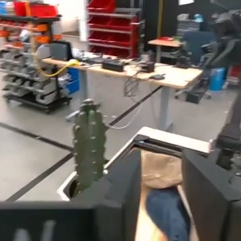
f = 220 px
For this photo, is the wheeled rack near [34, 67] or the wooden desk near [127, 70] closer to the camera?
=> the wooden desk
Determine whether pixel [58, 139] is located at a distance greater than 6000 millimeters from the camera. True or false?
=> false
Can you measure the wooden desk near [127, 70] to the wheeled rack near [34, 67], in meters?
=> 1.419 meters
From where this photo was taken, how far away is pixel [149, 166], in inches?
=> 26.5 inches
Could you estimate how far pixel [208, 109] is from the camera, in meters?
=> 3.574 meters
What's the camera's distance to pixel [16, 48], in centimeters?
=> 320.9 centimeters
